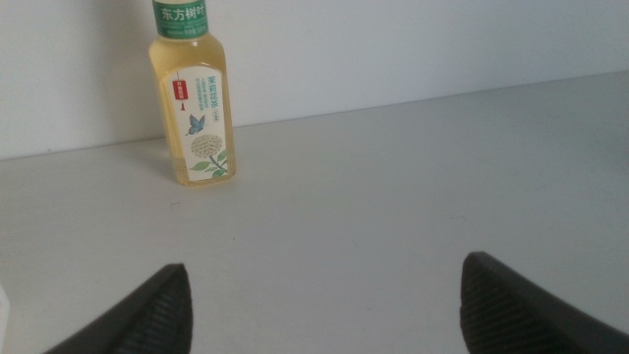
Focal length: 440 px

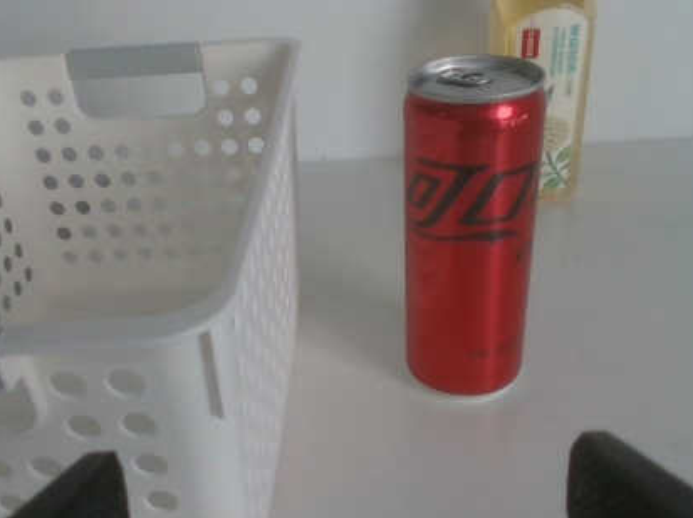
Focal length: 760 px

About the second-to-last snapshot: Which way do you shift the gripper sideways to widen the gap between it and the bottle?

right

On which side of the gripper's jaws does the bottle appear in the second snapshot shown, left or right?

right

